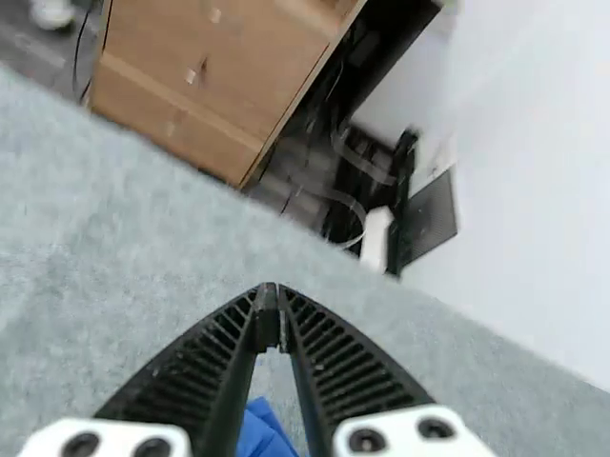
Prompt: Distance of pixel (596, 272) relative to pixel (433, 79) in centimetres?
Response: Roughly 101.2 centimeters in a straight line.

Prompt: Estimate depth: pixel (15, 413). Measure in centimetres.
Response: Roughly 31.0 centimeters.

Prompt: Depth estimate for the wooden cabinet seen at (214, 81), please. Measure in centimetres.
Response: I'd say 117.8 centimeters.

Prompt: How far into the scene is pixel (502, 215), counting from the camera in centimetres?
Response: About 99.5 centimeters from the camera.

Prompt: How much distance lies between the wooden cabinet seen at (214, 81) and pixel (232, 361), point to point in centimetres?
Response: About 117.5 centimeters, straight-line.

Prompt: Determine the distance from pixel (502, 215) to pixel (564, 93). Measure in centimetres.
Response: Looks like 31.2 centimeters.

